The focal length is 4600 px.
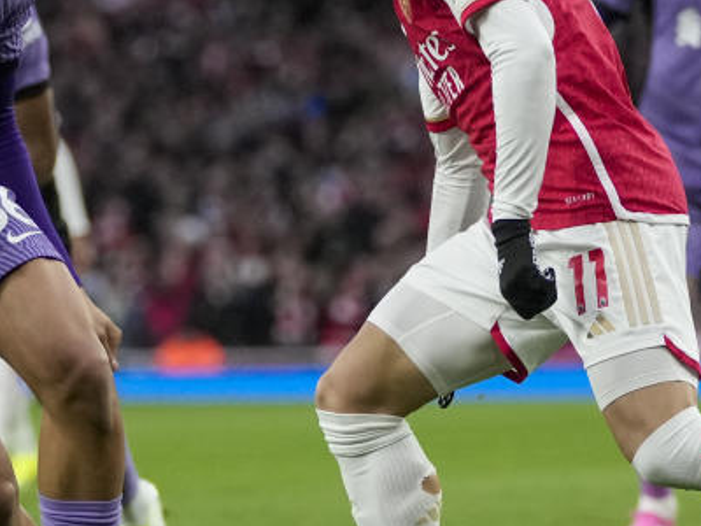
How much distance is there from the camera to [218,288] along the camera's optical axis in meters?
49.6

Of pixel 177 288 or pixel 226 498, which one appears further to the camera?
pixel 177 288

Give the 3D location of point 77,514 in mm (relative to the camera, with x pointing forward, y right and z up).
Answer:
(10717, -635, -586)

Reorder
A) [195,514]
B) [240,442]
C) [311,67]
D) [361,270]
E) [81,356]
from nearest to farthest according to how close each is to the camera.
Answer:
[81,356] → [195,514] → [240,442] → [361,270] → [311,67]

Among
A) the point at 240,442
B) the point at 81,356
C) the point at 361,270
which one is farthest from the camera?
the point at 361,270

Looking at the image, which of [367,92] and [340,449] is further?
[367,92]

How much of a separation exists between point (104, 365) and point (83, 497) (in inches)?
16.4

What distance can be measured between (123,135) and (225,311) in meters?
6.46

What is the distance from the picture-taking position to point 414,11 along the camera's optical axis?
11.3 metres

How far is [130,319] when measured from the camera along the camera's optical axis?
49.2 m

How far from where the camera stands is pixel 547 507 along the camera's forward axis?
2351 centimetres

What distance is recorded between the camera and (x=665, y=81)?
1859 cm

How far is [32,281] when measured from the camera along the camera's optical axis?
34.6ft

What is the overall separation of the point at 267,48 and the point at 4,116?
48.6 m

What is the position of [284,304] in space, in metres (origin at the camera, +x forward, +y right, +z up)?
(49.38, -0.71, -0.44)

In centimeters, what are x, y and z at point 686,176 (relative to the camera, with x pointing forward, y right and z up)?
(1836, 134, 35)

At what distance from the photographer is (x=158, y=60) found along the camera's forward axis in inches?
2360

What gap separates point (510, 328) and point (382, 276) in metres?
38.1

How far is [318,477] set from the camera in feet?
91.6

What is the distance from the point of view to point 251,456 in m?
31.1

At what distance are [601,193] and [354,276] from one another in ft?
126

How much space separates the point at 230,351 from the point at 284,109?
8556 mm

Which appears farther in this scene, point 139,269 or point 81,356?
point 139,269
